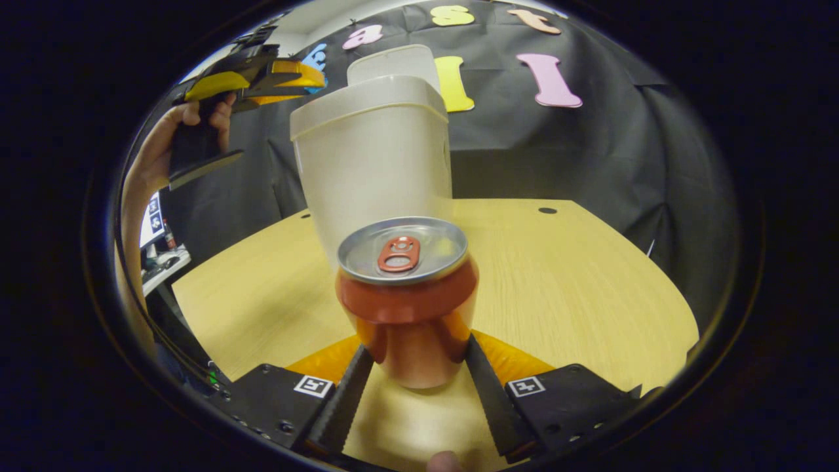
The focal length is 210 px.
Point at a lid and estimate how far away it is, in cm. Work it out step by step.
Location: (406, 250)
Endpoints: (338, 258), (466, 242)
Apparent size = sqrt((466 - 338)^2 + (258 - 242)^2) = 129 px
Physical size: about 5.7 cm
Distance from the camera = focal length * physical size / apparent size = 210 * 5.7 / 129 = 9.3 cm
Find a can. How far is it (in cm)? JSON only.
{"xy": [406, 282], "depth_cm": 7.4}
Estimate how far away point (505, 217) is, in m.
0.493
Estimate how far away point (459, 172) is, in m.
0.650
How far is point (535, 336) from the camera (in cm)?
17.0
